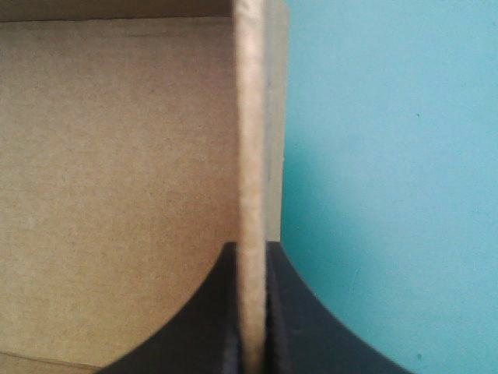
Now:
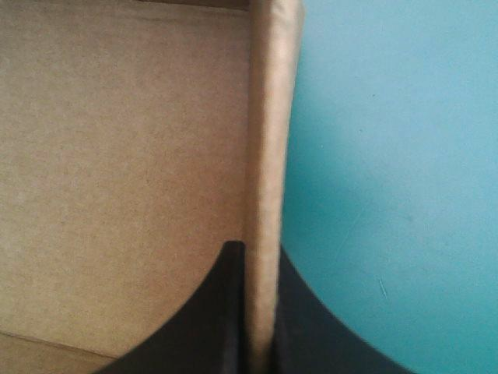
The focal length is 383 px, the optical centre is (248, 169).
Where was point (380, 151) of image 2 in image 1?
[322, 209]
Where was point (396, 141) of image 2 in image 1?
[331, 203]
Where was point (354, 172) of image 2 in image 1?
[306, 222]
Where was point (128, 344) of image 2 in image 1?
hidden
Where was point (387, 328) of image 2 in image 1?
hidden
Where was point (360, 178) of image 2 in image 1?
[310, 226]
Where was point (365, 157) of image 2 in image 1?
[313, 213]
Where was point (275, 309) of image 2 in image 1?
on the gripper
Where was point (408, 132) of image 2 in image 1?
[339, 197]
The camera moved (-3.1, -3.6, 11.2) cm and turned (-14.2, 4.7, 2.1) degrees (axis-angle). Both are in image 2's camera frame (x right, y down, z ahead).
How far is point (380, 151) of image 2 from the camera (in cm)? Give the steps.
Match in image 1: (322, 209)
Lens distortion: small
With the camera's turn undone = (322, 209) rotated by (14.2, -4.7, -2.1) degrees = (290, 111)
Shift in x = 290 - 380 = -90 px
Pixels from centre = 290 - 248 = 42 px
Depth = (focal length * move right - pixels from centre * move ahead) / shift = (383 * (-3.1) - 42 * 11.2) / (-90) = (-1187.3 - 470.4) / (-90) = -1657.7 / (-90) = 18.4 cm
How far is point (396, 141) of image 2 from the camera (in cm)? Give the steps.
Match in image 1: (331, 203)
Lens distortion: small
With the camera's turn undone = (331, 203) rotated by (14.2, -4.7, -2.1) degrees = (299, 105)
Shift in x = 299 - 396 = -97 px
Pixels from centre = 299 - 248 = 51 px
Depth = (focal length * move right - pixels from centre * move ahead) / shift = (383 * (-3.1) - 51 * 11.2) / (-97) = (-1187.3 - 571.2) / (-97) = -1758.5 / (-97) = 18.1 cm
